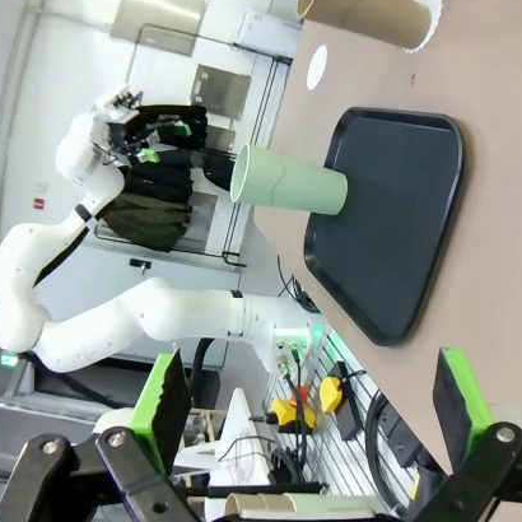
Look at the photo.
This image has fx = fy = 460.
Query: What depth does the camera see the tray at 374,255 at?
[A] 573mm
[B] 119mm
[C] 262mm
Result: [A] 573mm
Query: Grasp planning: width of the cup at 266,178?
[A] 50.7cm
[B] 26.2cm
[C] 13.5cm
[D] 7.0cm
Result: [D] 7.0cm
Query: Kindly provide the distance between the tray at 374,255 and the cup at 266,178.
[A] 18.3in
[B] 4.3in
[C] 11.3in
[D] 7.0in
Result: [D] 7.0in
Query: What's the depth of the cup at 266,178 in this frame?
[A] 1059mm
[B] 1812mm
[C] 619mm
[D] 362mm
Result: [C] 619mm
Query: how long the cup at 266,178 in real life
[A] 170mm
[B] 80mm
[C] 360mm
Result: [A] 170mm
